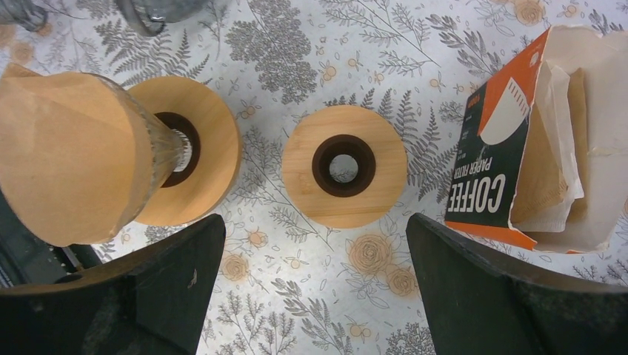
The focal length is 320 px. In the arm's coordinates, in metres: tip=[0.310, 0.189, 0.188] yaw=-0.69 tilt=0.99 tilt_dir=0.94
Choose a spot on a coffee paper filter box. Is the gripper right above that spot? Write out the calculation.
Coffee paper filter box: at (539, 190)
Where the gripper would land: (331, 218)
Offset right in the picture ≈ 0.145 m
Offset up in the picture ≈ 0.020 m
Picture right, in the arm's axes = (cos(yaw), sin(yaw)) = (cos(-0.69), sin(-0.69)) = (0.771, -0.637)
Picture up, in the arm's axes = (-sin(yaw), cos(yaw)) = (0.637, 0.771)
Move = offset right × picture right + offset up × picture up = 0.145 × (0.771, -0.637) + 0.020 × (0.637, 0.771) = (0.125, -0.077) m
New position = tip + move = (0.310, 0.189) + (0.125, -0.077) = (0.435, 0.112) m
Length of the move = √(0.125² + (-0.077)²) = 0.147 m
Lined up (within 0.02 m)? 0.147 ≥ 0.02, so no
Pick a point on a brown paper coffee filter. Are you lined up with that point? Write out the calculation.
Brown paper coffee filter: at (77, 157)
Where the gripper would land: (331, 218)
Offset right in the picture ≈ -0.126 m
Offset up in the picture ≈ 0.033 m
Picture right, in the arm's axes = (cos(yaw), sin(yaw)) = (cos(-0.69), sin(-0.69)) = (0.771, -0.637)
Picture up, in the arm's axes = (-sin(yaw), cos(yaw)) = (0.637, 0.771)
Move = offset right × picture right + offset up × picture up = -0.126 × (0.771, -0.637) + 0.033 × (0.637, 0.771) = (-0.076, 0.106) m
New position = tip + move = (0.310, 0.189) + (-0.076, 0.106) = (0.234, 0.295) m
Length of the move = √((-0.076)² + 0.106²) = 0.130 m
Lined up (within 0.02 m)? 0.130 ≥ 0.02, so no
